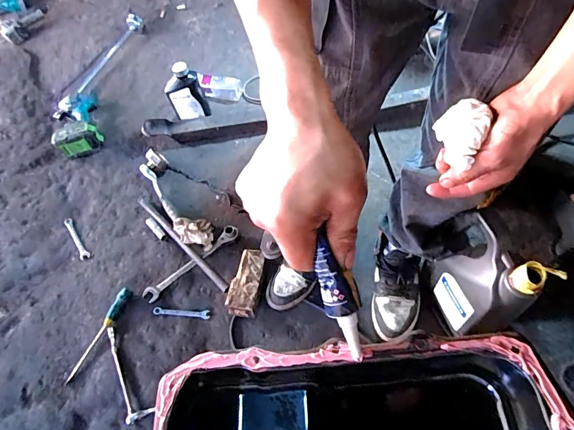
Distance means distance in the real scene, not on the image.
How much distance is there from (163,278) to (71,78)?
1079 mm

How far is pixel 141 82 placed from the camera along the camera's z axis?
1557mm

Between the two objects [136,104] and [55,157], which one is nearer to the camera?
[55,157]

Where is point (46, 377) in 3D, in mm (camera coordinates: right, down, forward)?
(-556, 377, 900)

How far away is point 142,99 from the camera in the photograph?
1.501 meters

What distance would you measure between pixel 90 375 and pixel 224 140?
0.769m

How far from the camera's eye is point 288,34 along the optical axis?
0.254 meters

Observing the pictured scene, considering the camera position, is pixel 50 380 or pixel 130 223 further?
pixel 130 223

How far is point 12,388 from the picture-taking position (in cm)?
88.6

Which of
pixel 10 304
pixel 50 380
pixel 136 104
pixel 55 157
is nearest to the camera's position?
pixel 50 380

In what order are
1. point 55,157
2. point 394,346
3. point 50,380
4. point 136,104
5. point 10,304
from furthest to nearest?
point 136,104, point 55,157, point 10,304, point 50,380, point 394,346

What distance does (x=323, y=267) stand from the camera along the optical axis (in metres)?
0.279

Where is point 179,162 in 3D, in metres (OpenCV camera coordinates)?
(-0.345, -0.168, 1.250)

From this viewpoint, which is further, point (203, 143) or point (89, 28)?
point (89, 28)

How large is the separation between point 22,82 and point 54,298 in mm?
1045

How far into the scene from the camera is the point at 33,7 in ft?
6.225

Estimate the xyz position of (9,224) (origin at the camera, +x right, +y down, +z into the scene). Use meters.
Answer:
(-0.825, 0.027, 1.154)

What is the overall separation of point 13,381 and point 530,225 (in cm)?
131.0

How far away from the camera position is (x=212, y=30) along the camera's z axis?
64.90 inches

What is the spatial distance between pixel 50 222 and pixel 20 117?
55.6 centimetres

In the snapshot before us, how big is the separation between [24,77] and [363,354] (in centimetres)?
184.1

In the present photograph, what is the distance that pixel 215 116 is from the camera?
4.217 ft

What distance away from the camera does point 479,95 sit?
0.467m
